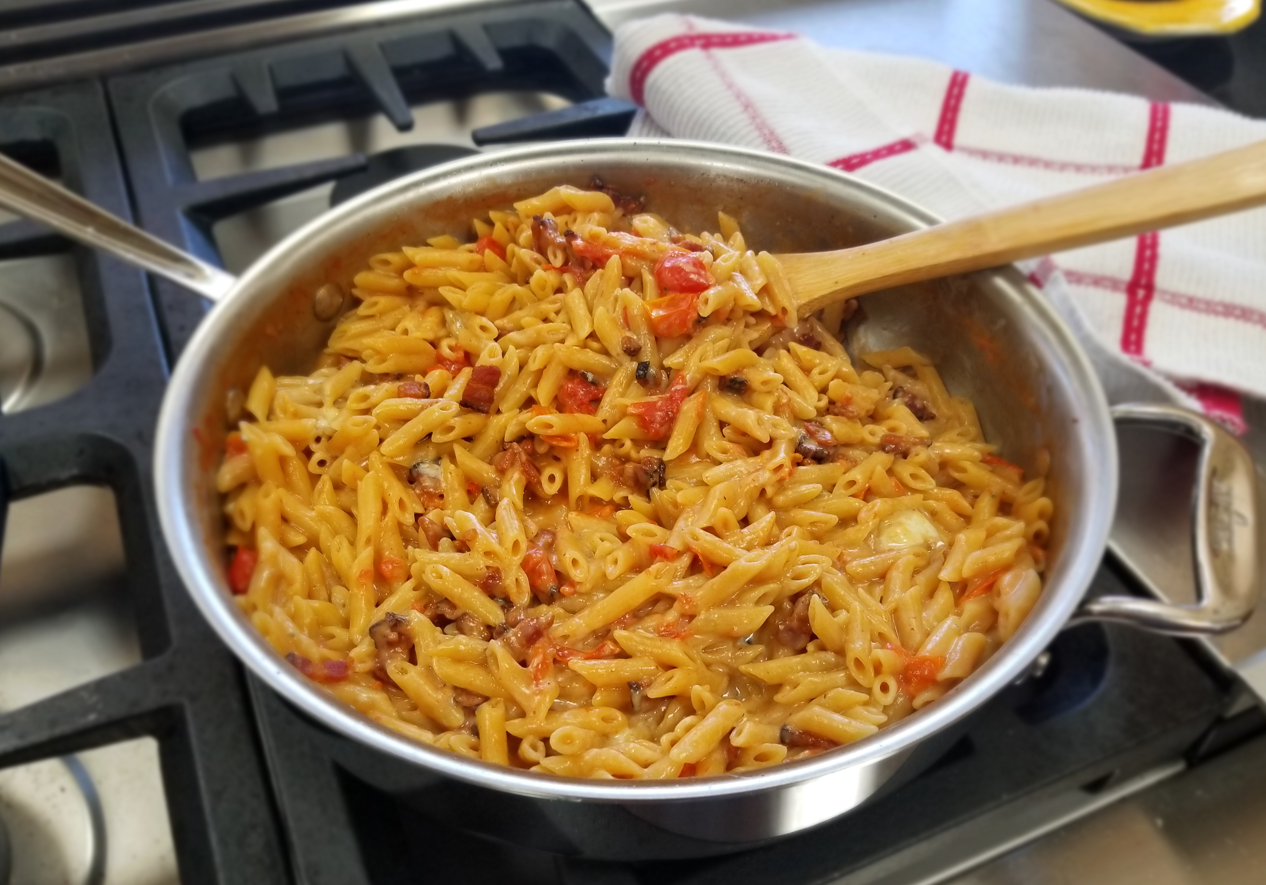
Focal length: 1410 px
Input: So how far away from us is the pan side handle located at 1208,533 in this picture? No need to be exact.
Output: The camera is 0.45 meters from the pan side handle located at 1208,533.
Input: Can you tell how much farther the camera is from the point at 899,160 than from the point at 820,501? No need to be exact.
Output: 0.12 meters farther.
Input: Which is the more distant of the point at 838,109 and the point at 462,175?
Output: the point at 838,109
